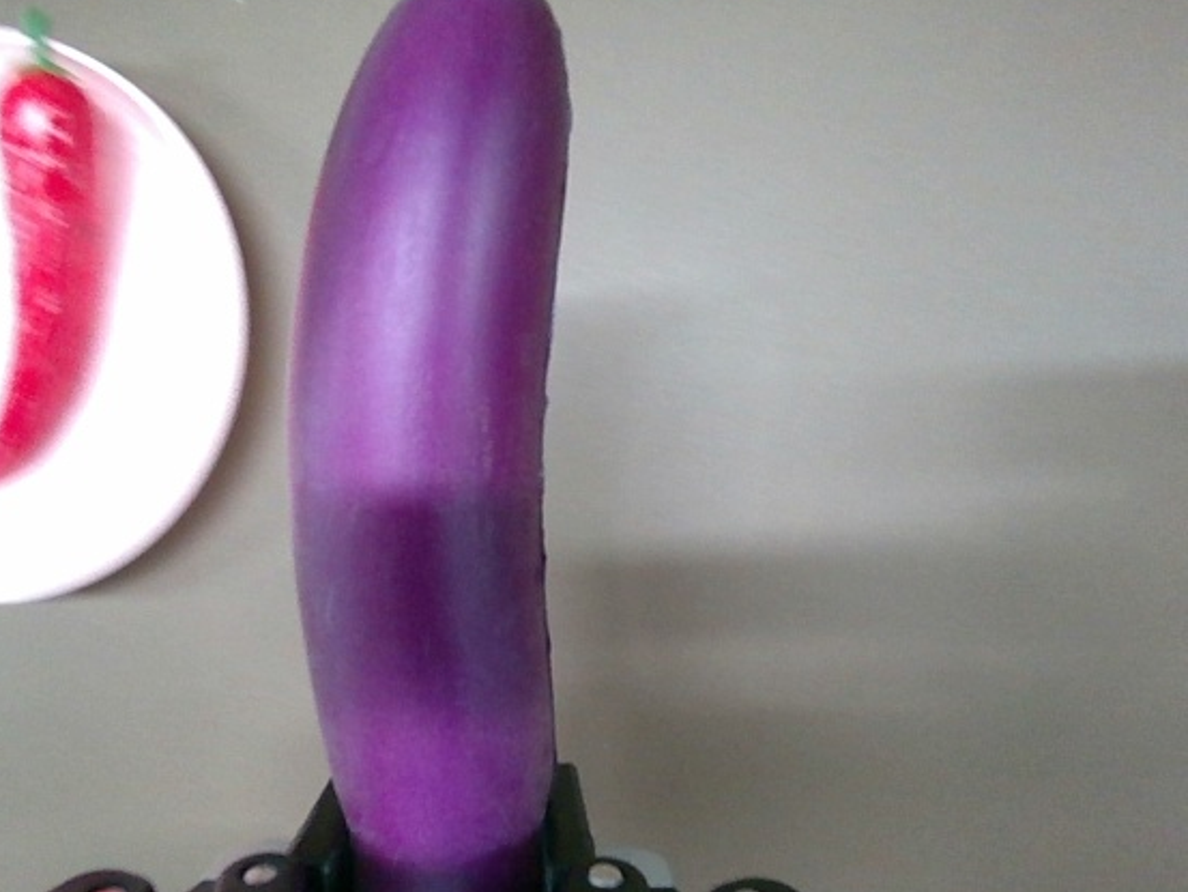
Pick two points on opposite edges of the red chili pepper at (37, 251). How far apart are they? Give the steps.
Real size ≈ 14.3 cm
Edges: (4, 477), (65, 71)
Size in pixels = √((65 − 4)² + (477 − 71)²) = 411 px
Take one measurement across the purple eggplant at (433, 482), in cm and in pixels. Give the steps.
Real size ≈ 2.9 cm
Edges: (293, 479), (540, 485)
Size in pixels = √((540 − 293)² + (485 − 479)²) = 247 px
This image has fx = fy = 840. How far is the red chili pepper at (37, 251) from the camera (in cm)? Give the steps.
Distance from the camera = focal length × real size / size in pixels = 840 × 14.3 / 411 = 29.2 cm
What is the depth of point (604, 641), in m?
0.293
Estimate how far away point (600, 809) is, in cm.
29.6
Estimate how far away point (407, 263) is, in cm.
8.6
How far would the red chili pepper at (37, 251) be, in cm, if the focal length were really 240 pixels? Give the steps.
Distance from the camera = focal length × real size / size in pixels = 240 × 14.3 / 411 = 8.4 cm
